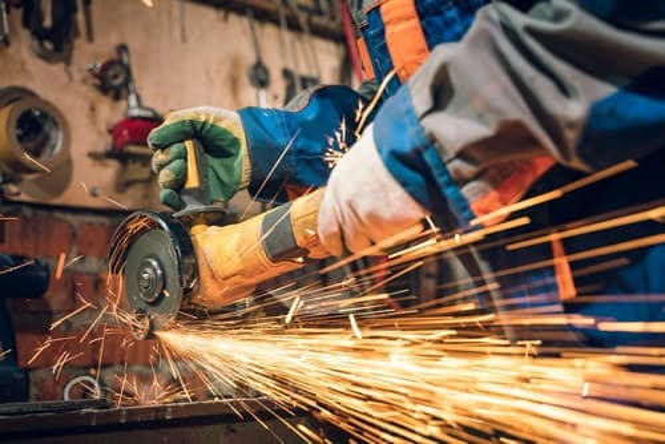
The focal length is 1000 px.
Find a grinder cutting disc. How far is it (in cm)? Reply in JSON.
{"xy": [153, 267], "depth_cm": 110.9}
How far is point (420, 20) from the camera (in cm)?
97.7
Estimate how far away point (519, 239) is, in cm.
95.9
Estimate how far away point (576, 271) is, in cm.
96.5
